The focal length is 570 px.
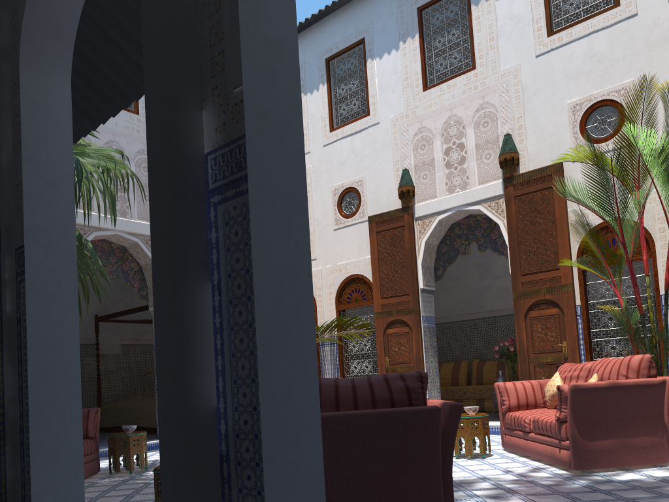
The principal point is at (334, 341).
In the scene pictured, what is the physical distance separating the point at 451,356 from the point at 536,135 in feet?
12.7

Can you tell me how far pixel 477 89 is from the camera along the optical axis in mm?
5912

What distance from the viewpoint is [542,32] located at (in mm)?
5474

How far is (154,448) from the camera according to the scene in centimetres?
625

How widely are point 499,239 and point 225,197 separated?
5230 mm

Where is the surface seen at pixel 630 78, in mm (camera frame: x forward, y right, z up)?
(4973, 2569, 2287)

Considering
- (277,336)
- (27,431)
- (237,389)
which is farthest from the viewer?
(27,431)

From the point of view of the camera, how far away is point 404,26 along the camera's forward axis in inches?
256

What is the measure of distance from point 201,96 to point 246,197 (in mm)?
304

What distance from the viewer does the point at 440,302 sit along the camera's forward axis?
882cm

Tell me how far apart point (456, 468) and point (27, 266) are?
3.08 m

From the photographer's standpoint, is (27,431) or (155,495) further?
(155,495)

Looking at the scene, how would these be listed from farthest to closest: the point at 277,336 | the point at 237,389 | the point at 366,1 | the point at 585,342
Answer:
1. the point at 366,1
2. the point at 585,342
3. the point at 237,389
4. the point at 277,336

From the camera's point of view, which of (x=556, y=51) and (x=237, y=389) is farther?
(x=556, y=51)

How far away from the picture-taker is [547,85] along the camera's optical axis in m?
5.44

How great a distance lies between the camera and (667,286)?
4.05 metres

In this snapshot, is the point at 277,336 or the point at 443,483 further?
the point at 443,483

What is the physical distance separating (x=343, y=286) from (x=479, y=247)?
1762 millimetres

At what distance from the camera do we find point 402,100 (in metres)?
6.54

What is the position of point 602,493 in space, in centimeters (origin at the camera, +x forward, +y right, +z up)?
(292, 137, -77)

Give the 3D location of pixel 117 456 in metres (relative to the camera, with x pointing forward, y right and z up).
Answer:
(4.57, -1.74, -0.92)

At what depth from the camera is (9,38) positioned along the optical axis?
213 centimetres

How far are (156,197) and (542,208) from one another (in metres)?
4.89
